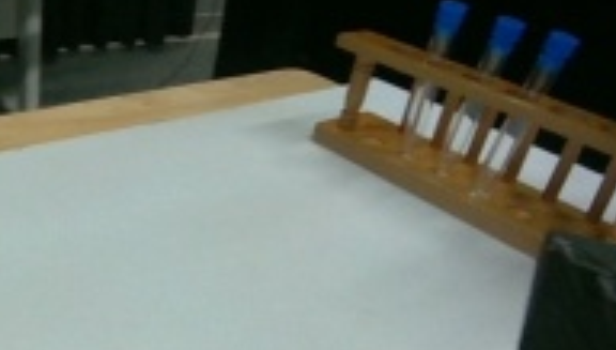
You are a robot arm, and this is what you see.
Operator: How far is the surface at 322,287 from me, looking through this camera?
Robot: about 38.6 centimetres
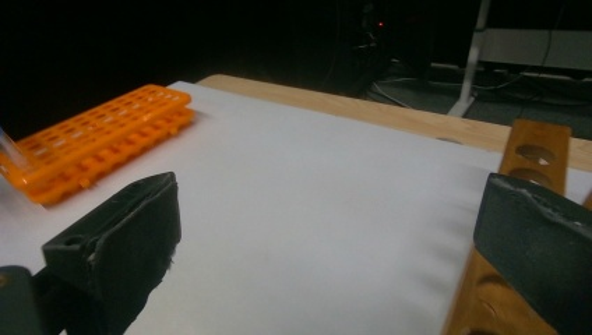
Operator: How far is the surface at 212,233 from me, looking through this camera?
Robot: about 29.9 centimetres
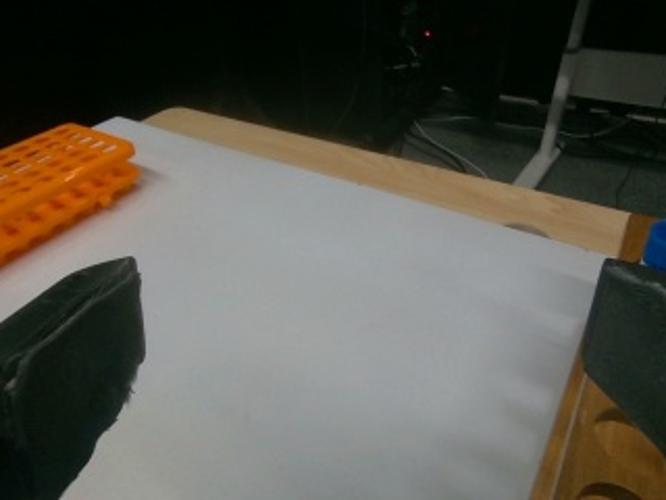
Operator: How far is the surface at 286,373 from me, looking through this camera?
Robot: about 27.6 centimetres
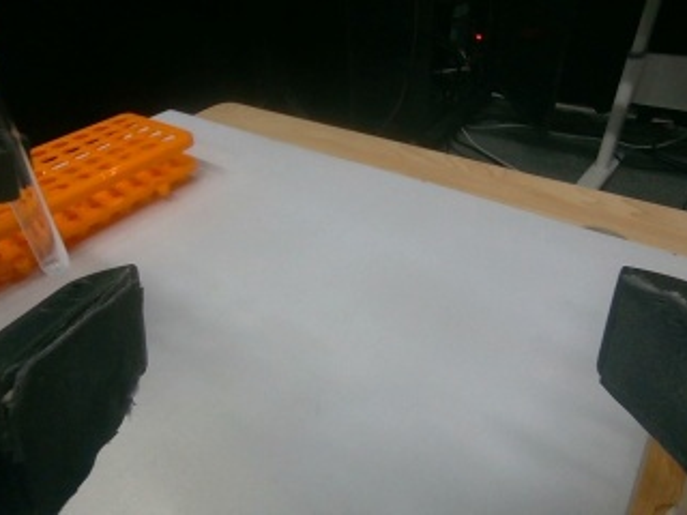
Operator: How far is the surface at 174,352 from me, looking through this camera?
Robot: about 29.1 centimetres
